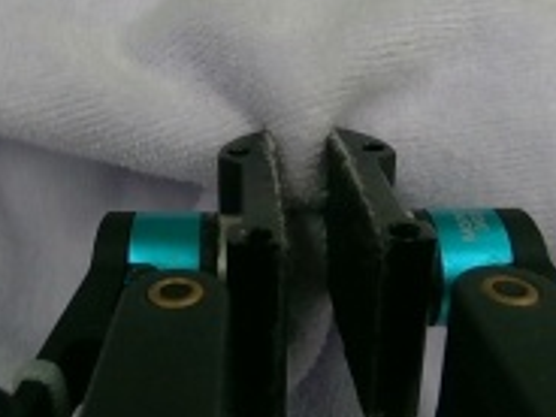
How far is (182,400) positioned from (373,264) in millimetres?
33

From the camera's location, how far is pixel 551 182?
0.114 meters

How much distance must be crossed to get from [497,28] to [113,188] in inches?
3.26

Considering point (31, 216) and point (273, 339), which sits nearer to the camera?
point (273, 339)

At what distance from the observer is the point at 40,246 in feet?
0.418

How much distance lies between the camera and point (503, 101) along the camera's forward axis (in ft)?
0.402

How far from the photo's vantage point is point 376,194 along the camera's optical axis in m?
0.087

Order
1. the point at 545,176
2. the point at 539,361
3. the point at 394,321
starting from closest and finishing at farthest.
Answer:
the point at 539,361, the point at 394,321, the point at 545,176

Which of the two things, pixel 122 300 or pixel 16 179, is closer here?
pixel 122 300

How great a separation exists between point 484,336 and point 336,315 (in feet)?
0.122

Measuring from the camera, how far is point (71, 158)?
0.137 m

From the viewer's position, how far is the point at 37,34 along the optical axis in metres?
0.135

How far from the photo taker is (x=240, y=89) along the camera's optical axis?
0.403ft

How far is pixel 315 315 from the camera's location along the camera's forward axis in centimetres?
10.5

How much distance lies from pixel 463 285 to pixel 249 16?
79 mm

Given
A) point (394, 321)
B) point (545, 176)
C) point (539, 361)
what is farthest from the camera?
point (545, 176)

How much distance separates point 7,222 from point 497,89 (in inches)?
3.87

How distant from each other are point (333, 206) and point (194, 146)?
32mm

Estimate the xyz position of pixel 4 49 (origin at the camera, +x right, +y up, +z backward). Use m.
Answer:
(-0.056, 0.033, -0.129)

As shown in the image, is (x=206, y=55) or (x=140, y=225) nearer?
(x=140, y=225)

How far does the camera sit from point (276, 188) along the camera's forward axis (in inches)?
3.52

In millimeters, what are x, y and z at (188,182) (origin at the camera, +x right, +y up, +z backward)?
(-17, 5, -126)

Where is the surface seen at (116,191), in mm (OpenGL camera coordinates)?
(-34, 4, -134)
